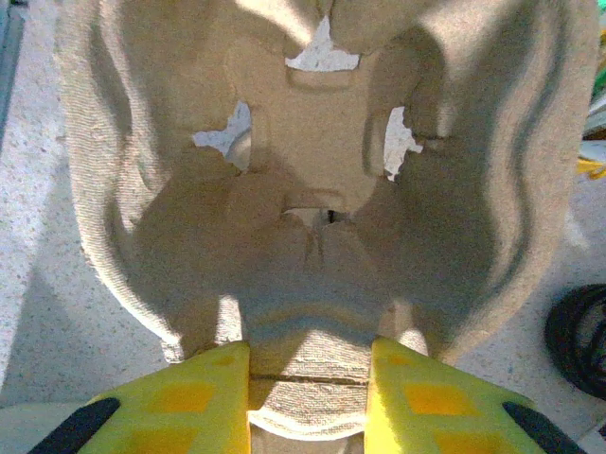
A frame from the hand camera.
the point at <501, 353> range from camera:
31 cm
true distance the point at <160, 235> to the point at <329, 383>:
6 cm
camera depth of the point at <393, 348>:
8 cm
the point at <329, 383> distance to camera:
9 cm
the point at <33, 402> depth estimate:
30 cm
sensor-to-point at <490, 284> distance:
8 cm
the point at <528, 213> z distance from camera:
8 cm
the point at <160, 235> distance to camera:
9 cm
